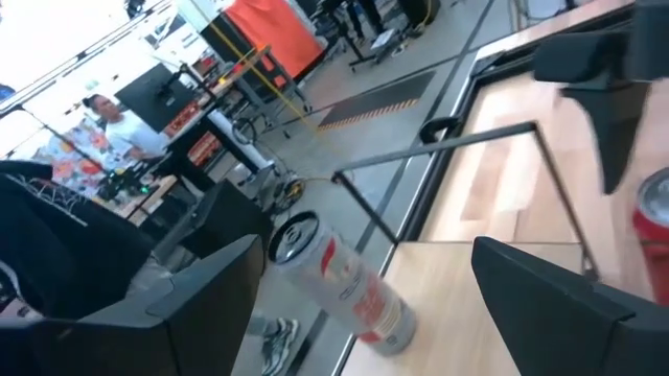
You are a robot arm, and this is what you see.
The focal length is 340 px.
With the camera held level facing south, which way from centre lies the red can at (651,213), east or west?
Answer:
west
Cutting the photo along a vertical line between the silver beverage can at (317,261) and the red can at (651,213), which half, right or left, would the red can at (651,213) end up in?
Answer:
right
